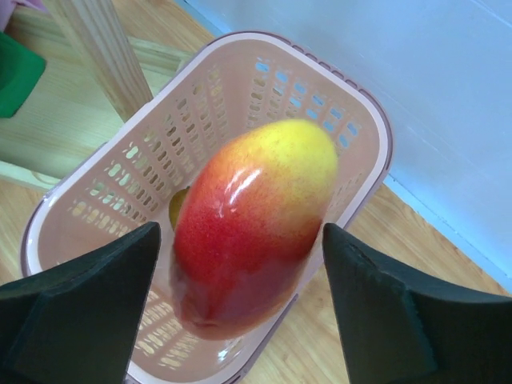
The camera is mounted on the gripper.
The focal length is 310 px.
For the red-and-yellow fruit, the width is 6 cm.
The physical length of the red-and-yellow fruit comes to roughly 12 cm.
